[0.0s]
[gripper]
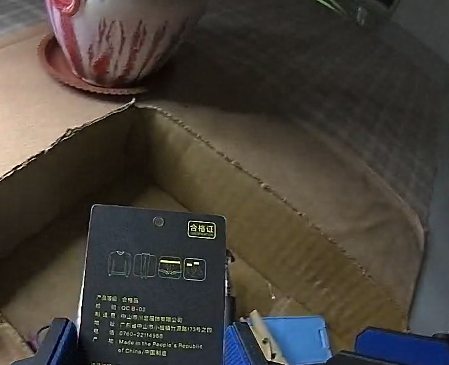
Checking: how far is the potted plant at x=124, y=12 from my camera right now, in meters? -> 0.278 meters
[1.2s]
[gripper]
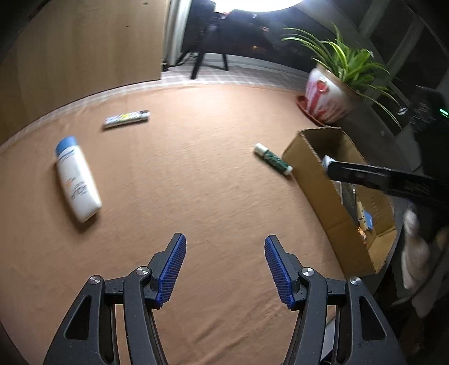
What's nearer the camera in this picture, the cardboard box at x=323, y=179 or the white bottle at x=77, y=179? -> the white bottle
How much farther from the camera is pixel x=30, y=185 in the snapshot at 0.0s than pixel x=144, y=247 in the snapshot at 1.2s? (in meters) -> 0.032 meters
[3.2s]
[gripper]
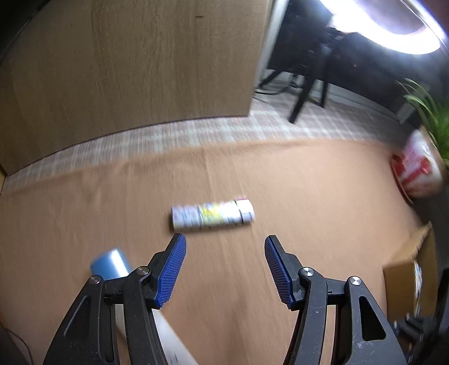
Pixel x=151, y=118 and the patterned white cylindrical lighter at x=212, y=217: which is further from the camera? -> pixel x=151, y=118
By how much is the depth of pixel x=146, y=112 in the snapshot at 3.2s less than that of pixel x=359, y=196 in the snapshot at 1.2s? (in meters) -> 0.090 meters
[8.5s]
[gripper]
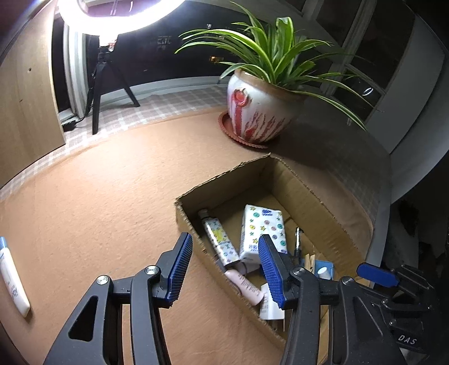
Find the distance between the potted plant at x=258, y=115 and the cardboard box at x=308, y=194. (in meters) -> 0.160 meters
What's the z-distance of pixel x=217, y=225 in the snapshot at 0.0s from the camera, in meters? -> 0.139 meters
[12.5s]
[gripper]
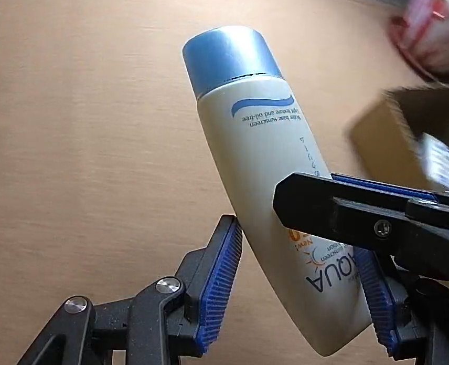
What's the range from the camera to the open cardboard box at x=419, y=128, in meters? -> 0.316 meters
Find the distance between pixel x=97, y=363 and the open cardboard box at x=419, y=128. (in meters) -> 0.371 meters
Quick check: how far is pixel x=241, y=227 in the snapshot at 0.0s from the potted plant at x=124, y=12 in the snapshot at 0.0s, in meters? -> 0.193 meters
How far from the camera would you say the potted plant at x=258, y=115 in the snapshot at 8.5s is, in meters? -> 0.282 meters
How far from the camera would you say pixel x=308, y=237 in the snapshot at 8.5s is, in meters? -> 0.253 meters
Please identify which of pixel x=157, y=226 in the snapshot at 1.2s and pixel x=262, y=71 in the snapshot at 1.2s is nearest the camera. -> pixel x=157, y=226 in the snapshot at 1.2s
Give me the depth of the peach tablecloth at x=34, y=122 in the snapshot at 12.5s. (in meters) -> 0.200 meters
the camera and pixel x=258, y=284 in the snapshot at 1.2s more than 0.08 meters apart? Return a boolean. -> true
